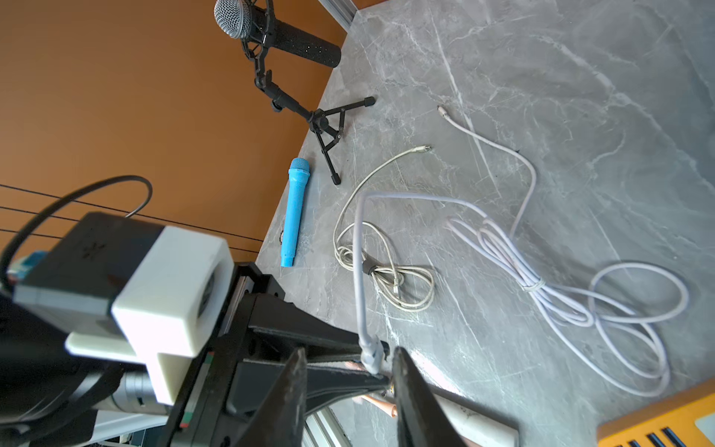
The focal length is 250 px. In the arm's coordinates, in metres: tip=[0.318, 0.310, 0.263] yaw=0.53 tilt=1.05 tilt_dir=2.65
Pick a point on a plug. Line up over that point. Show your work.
Plug: pixel (371, 354)
Spot straight below the gripper: (511, 337)
Error right in the picture ≈ -0.023 m
Error up in the picture ≈ -0.002 m
Picture right, in the arm's axes = (cos(yaw), sin(yaw)) = (cos(0.53), sin(0.53)) = (0.863, 0.506)
Picture up, in the arm's axes = (-sin(yaw), cos(yaw)) = (-0.506, 0.863)
Move = error right × picture right + error up × picture up = -0.023 × (0.863, 0.506) + (-0.002) × (-0.506, 0.863) = (-0.019, -0.013) m
New position = tip + move = (0.318, 0.310) + (-0.019, -0.013) = (0.299, 0.297) m
Length of the move = √((-0.019)² + (-0.013)²) = 0.023 m
Lined up before the move (within 0.02 m)? 0.023 ≥ 0.02, so no
